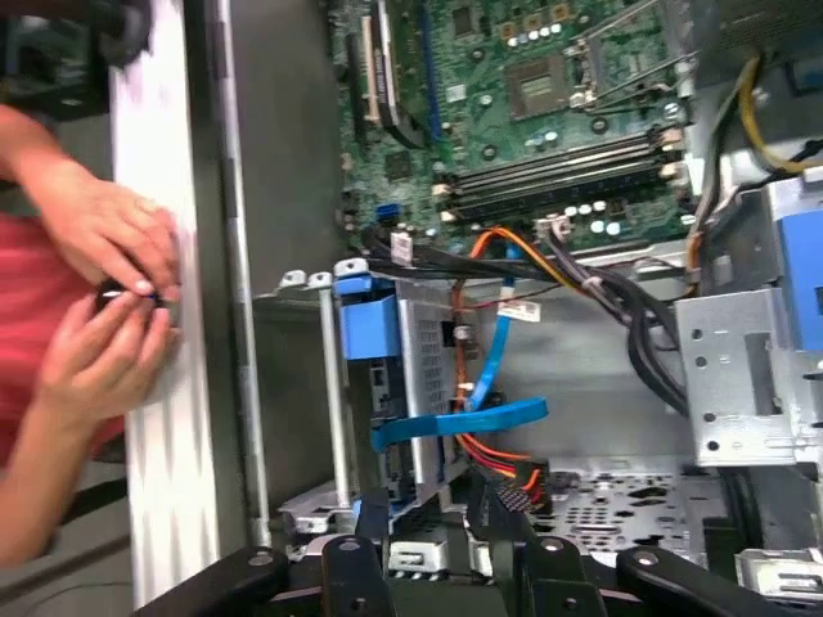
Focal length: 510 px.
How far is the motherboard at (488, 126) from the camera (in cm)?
37.9
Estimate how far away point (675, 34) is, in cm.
30.2
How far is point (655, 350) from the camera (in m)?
0.235
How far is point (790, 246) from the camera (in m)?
0.168
